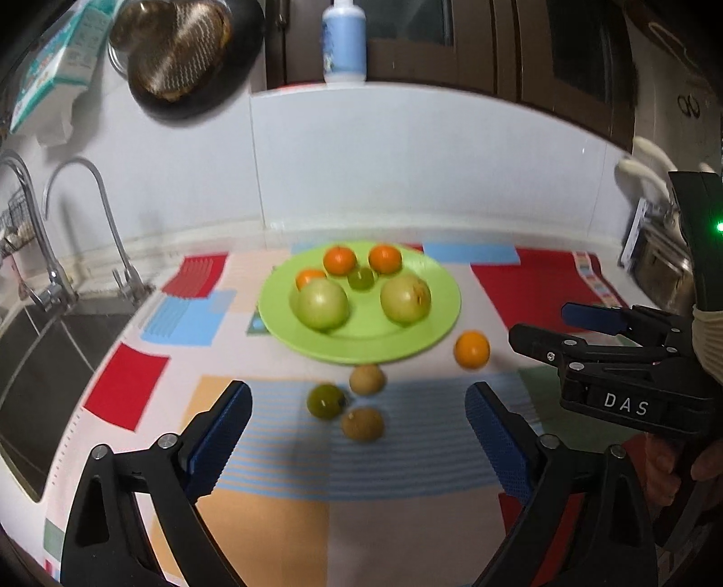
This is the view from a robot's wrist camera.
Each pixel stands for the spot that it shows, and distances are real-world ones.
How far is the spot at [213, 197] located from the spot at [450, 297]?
~36.7 centimetres
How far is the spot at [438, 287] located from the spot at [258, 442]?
~24.2 centimetres
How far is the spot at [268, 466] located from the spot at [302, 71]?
~49.2 centimetres
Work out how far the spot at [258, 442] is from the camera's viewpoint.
Its depth is about 18.0 centimetres.
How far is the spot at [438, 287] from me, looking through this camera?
It's roughly 30.6 centimetres from the lens.
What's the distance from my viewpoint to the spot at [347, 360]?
Close to 22.3 centimetres.
